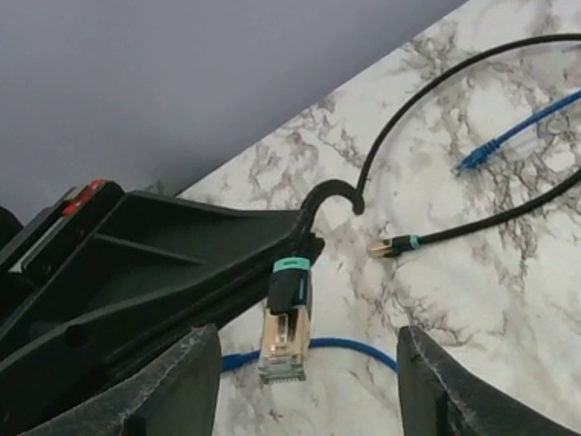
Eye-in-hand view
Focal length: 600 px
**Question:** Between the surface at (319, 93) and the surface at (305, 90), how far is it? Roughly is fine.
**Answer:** approx. 0.02 m

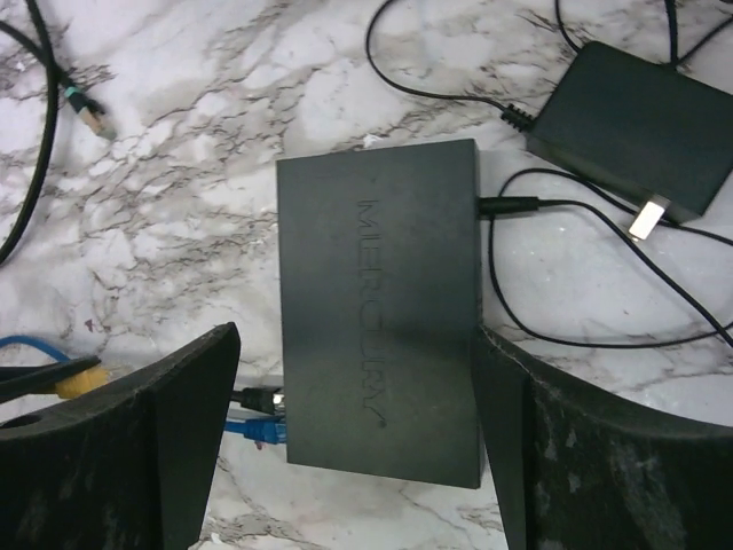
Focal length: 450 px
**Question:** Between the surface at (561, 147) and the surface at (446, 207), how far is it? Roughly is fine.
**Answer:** approx. 0.05 m

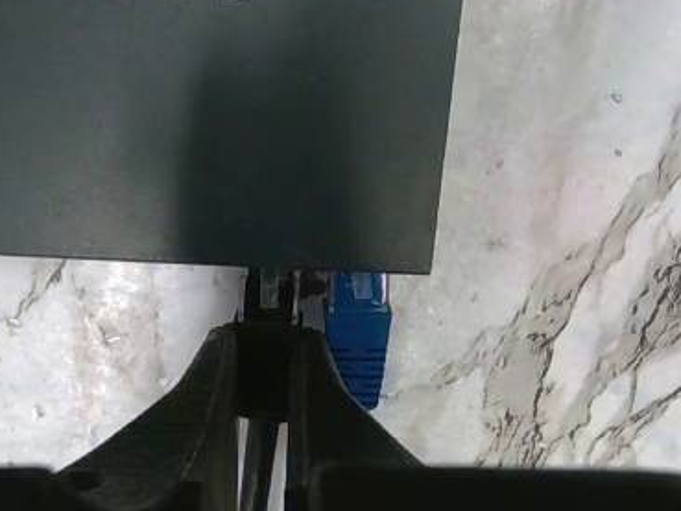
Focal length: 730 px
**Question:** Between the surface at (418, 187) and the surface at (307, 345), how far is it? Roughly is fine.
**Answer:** approx. 0.03 m

